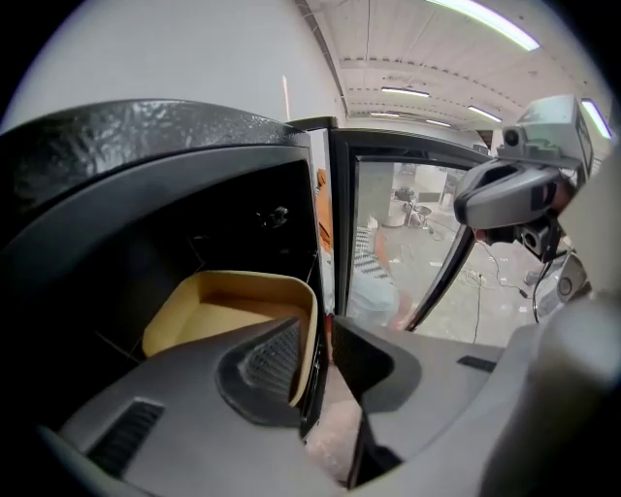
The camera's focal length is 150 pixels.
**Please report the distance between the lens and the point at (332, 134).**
146 mm

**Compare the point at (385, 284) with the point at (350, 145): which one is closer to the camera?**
the point at (350, 145)

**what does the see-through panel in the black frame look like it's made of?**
glass or clear plastic

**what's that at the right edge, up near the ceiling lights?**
It's a grey and black mechanical device, probably part of a robot, with what looks like a camera on it.

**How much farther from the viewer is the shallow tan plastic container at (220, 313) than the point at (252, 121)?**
79 mm

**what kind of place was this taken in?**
It's a bright indoor room with a pale floor and strip lights on the ceiling.

